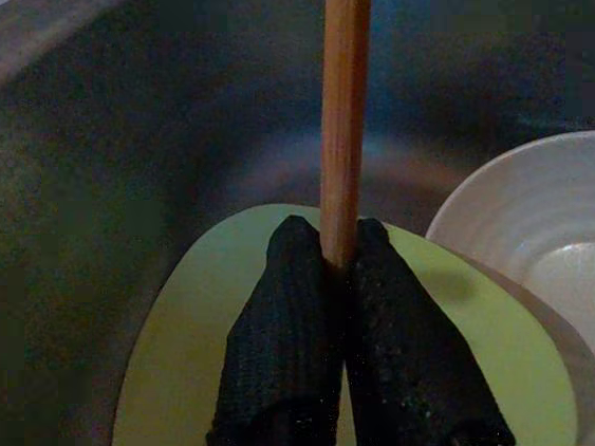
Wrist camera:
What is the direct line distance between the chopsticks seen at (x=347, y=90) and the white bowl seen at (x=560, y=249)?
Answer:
approx. 23.7 cm
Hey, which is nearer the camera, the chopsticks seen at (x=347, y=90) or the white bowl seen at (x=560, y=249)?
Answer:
the chopsticks
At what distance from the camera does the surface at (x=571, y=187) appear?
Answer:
approx. 24.6 cm
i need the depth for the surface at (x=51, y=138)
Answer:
approx. 19.1 cm
